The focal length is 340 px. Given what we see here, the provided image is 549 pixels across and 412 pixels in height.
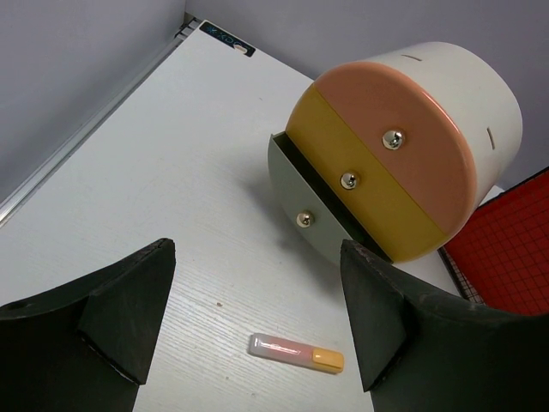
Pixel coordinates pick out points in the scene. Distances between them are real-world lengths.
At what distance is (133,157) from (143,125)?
0.193ft

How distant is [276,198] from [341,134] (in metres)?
0.163

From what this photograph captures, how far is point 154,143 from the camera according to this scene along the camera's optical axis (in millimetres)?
477

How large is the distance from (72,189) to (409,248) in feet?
1.323

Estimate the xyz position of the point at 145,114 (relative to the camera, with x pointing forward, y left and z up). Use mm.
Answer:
(496, 181, 140)

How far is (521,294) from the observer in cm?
49.2

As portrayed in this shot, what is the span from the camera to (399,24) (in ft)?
1.854

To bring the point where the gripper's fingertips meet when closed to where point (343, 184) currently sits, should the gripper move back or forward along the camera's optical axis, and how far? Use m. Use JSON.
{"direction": "forward", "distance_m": 0.227}

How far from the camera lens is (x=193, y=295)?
39.4 cm

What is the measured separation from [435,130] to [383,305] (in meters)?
0.256

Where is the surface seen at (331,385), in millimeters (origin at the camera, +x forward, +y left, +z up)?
(398, -76, -210)

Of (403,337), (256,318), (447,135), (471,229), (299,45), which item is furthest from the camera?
(299,45)

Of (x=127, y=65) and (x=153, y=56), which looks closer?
(x=127, y=65)

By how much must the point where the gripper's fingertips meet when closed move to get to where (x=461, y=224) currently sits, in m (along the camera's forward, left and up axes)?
(0.174, -0.193, 0.002)

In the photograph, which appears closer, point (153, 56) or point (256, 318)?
point (256, 318)

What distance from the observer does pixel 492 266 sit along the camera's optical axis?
50.9cm

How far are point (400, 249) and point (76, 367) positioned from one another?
1.202 ft

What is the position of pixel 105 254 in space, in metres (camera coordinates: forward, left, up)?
(0.383, 0.186, -0.052)

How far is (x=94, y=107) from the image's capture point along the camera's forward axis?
0.508 m

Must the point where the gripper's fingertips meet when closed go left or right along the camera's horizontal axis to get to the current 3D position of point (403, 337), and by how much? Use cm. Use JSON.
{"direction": "right", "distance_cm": 3.7}

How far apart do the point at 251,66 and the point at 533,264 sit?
1.819 ft

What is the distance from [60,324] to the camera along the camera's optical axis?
6.9cm

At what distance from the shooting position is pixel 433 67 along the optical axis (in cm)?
33.3

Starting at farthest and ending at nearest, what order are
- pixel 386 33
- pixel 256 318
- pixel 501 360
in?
pixel 386 33 → pixel 256 318 → pixel 501 360

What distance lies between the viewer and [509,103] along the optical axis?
0.366 meters

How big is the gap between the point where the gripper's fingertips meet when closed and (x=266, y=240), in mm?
315

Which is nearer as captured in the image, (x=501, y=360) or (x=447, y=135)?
(x=501, y=360)
